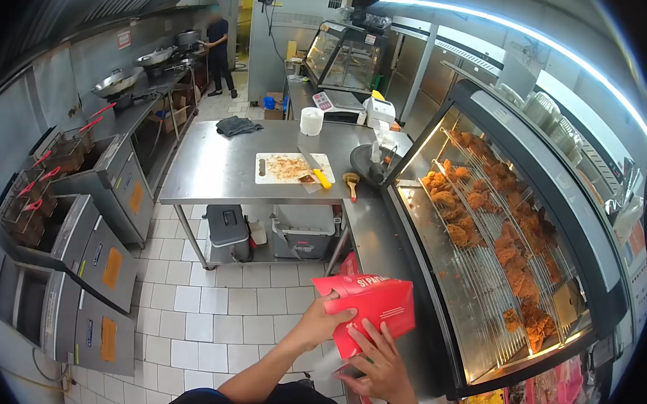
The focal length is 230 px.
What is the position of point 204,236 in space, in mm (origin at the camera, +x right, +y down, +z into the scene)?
(-798, 228, 1378)

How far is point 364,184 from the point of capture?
1010 mm

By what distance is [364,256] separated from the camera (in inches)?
31.05

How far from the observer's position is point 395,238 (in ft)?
2.773

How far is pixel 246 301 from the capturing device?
4.172 ft

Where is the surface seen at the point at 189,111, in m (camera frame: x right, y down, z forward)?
(-1.523, -1.062, 2.155)

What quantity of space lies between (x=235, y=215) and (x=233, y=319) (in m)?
0.628

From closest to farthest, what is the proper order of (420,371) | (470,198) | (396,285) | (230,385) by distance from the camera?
(230,385)
(396,285)
(420,371)
(470,198)

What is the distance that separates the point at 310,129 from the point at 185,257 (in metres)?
1.169

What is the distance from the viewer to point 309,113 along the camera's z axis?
116.3cm

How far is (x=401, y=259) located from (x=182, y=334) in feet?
4.180

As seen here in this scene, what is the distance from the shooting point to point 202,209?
1636 mm

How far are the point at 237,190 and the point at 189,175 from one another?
0.857 ft

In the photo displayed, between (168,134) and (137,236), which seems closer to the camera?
(137,236)

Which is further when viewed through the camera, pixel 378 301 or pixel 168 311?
pixel 168 311

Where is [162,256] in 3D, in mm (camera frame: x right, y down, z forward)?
(-1126, 370, 1279)

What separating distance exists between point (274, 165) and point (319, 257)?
0.636 m

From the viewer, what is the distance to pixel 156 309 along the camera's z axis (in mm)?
1034

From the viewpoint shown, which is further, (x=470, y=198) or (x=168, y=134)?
(x=168, y=134)

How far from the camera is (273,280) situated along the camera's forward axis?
1403mm

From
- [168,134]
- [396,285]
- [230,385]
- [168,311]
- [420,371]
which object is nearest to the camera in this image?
[230,385]

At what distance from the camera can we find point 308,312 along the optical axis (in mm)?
340

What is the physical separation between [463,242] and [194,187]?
1064 millimetres
